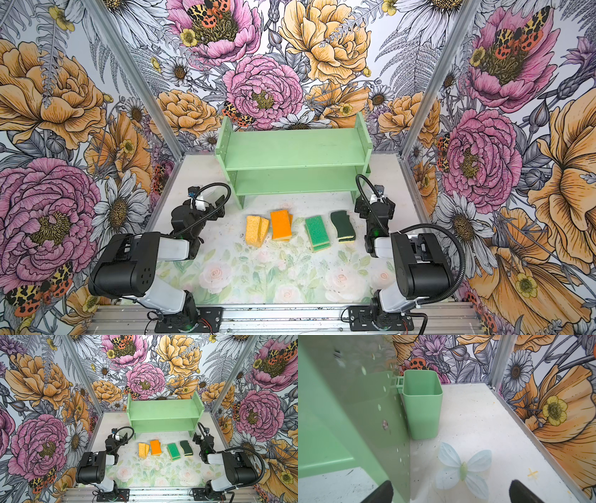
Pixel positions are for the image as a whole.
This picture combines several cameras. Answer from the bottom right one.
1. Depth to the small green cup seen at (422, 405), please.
183 millimetres
